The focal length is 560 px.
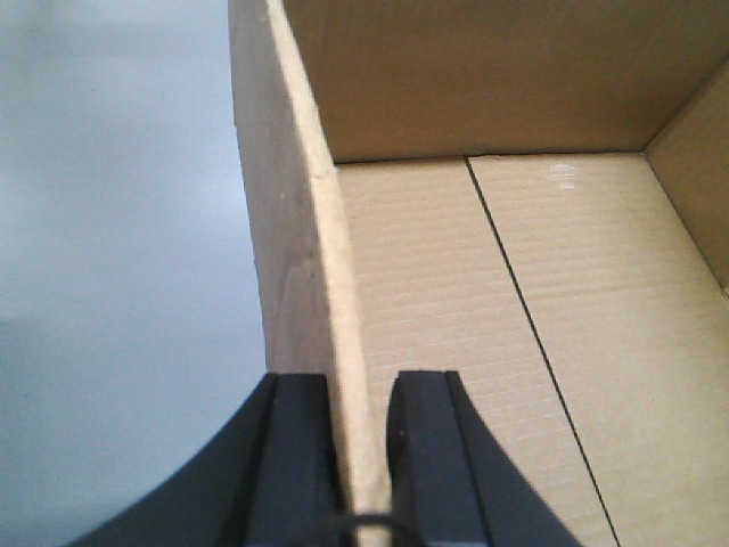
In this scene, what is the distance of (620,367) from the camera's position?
0.326 metres

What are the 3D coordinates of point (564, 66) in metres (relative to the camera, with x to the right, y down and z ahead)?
(0.123, -0.105, 0.327)

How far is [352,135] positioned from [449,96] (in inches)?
2.41

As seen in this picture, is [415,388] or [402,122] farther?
[402,122]

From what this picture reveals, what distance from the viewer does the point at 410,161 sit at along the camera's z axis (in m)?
0.369

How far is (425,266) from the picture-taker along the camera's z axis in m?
0.335

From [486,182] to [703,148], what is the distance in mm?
147

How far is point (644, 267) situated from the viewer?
36.7cm

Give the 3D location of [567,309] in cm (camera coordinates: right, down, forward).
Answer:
(12.9, 3.6, 33.6)

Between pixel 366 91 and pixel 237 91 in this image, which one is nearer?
pixel 237 91

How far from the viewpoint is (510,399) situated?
0.307 m

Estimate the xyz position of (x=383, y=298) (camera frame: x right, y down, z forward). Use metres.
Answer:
(0.019, 0.029, 0.327)

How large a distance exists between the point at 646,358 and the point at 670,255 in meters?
0.075

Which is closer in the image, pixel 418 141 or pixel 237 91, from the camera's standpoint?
pixel 237 91

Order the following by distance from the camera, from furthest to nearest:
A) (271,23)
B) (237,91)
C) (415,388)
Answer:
(237,91), (271,23), (415,388)

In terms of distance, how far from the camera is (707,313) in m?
0.380

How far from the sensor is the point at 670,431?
32.0 cm

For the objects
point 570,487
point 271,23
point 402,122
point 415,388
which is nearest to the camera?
point 415,388

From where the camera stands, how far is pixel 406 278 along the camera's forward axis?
33.2 cm

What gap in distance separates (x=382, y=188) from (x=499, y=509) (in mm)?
298

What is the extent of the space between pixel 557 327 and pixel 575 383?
33mm

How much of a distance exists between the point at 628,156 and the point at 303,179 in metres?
0.382

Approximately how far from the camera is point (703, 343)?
367 millimetres
